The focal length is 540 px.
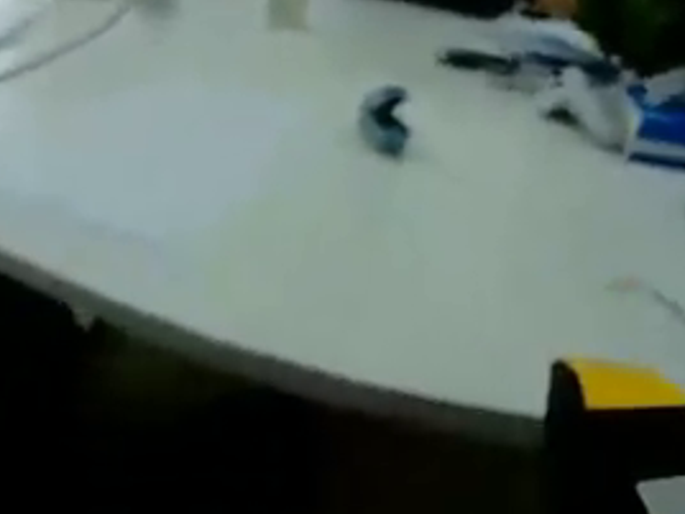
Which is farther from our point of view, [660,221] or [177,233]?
[660,221]

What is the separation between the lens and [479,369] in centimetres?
27.5

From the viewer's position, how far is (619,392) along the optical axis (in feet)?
0.329

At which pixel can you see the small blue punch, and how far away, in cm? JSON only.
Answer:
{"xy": [384, 121], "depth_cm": 46.0}

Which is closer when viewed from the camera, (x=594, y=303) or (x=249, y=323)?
(x=249, y=323)

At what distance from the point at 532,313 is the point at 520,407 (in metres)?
0.073

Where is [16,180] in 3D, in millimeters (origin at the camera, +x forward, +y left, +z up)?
(353, 243, 48)

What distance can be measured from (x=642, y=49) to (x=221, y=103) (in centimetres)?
43.6

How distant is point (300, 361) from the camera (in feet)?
0.881

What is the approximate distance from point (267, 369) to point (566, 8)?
3.825 feet

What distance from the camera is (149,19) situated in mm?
743

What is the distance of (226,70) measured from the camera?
585 mm

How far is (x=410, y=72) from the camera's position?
2.085 feet

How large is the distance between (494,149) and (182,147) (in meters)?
0.281

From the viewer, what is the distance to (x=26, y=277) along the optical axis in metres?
0.295

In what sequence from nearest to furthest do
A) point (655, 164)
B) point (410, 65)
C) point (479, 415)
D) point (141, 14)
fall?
point (479, 415)
point (655, 164)
point (410, 65)
point (141, 14)

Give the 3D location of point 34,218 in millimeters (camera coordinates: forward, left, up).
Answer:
(322, 204, 17)

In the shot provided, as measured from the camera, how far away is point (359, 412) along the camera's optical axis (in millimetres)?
269
